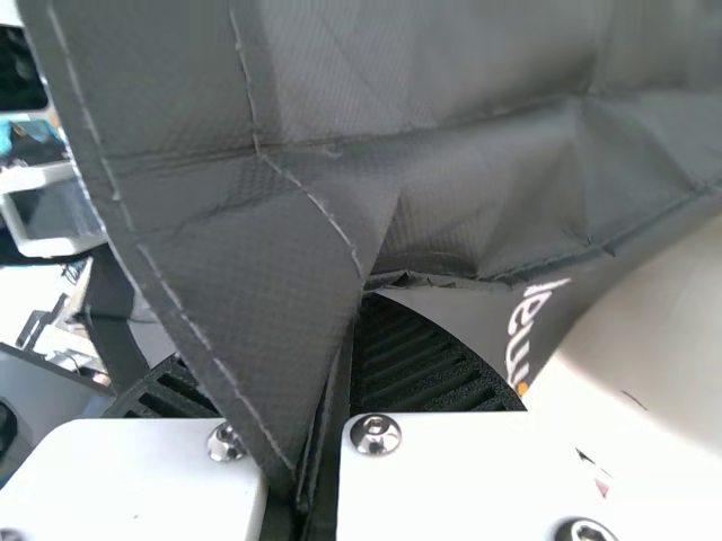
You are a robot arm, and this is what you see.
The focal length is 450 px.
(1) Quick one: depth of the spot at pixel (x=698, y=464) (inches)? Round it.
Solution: 11 inches
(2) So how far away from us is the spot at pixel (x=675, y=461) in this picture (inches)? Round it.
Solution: 11 inches
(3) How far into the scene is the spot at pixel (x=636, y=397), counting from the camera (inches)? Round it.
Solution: 13 inches
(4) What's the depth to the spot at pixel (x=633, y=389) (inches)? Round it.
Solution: 13 inches
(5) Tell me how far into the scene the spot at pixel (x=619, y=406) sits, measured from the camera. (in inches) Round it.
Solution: 13 inches
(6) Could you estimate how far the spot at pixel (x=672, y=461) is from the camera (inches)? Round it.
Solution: 11 inches
